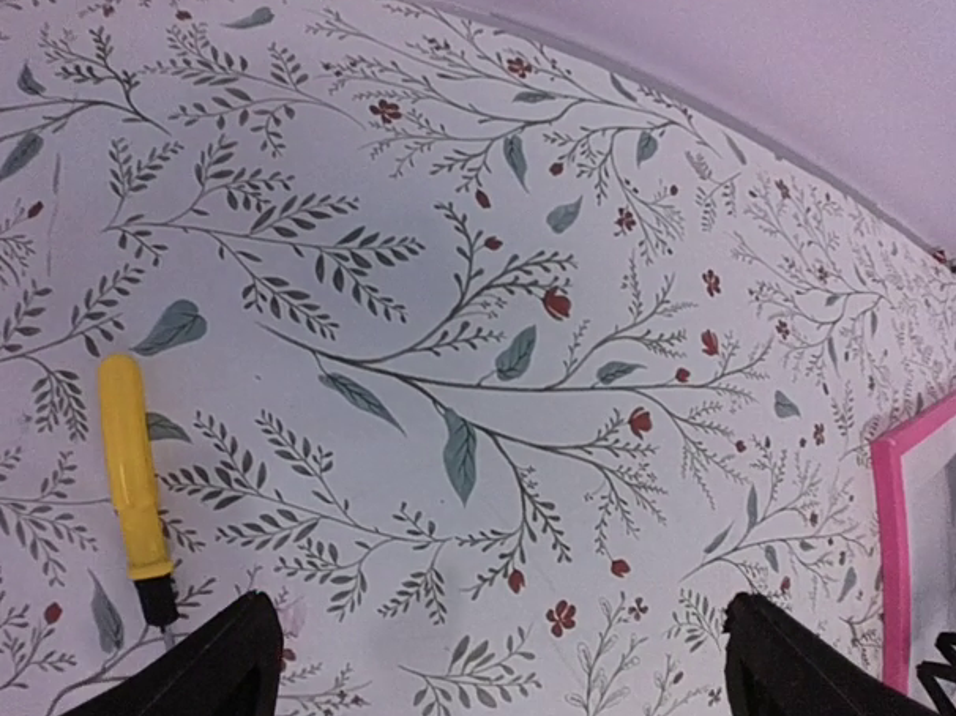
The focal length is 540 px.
<question>What is the lateral distance, with direction, from the gripper tips to the screwdriver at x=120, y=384? In millimeters, please.</question>
<answer>left 139 millimetres</answer>
<question>Would the hand remain short of the screwdriver following a 30 millimetres forward move along its axis?</question>
<answer>yes</answer>
